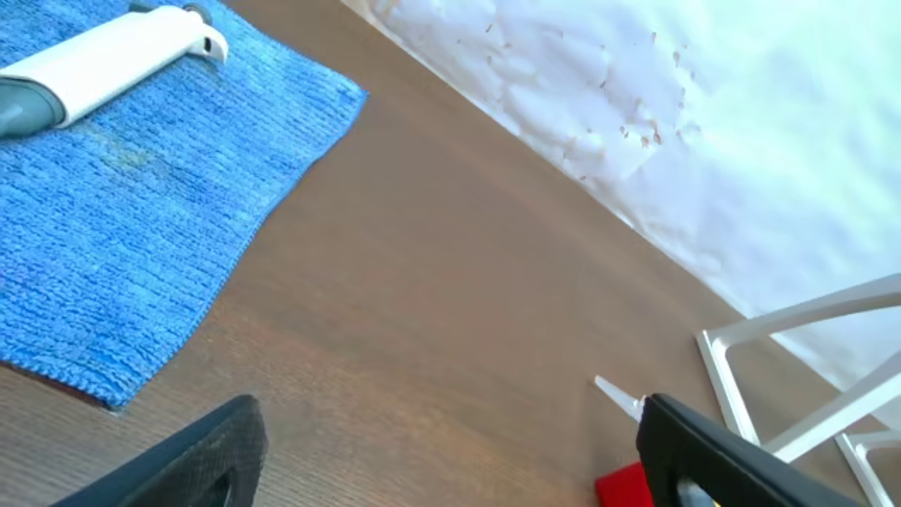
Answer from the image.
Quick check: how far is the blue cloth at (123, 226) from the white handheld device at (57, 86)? 7.1 centimetres.
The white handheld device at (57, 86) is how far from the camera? 20.8 centimetres.
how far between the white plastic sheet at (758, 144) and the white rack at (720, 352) 25.9 centimetres.
